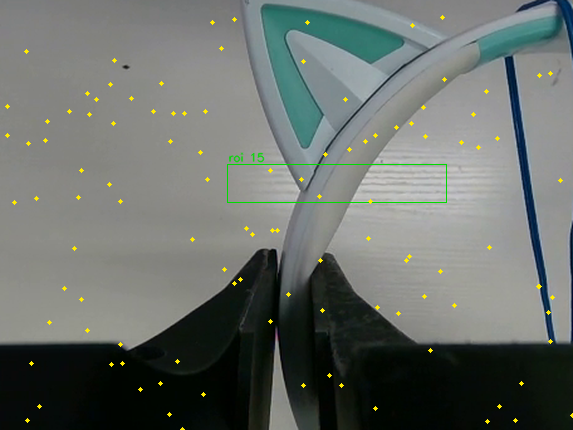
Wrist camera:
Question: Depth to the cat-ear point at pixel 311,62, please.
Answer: 4.9 in

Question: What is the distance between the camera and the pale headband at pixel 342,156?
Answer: 4.9 in

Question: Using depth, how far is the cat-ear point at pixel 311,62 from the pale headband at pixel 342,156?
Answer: 1.0 in

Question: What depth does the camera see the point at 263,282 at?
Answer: 4.6 in

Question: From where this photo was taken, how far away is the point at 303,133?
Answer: 5.0 in

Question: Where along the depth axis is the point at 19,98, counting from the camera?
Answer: 14.2 in

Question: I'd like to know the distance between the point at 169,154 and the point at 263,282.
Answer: 10.8 in

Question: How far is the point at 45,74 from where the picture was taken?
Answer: 14.4 in

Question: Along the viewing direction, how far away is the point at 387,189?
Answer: 15.3 in

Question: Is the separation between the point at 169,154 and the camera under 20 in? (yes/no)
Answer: yes

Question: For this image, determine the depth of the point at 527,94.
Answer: 16.2 in

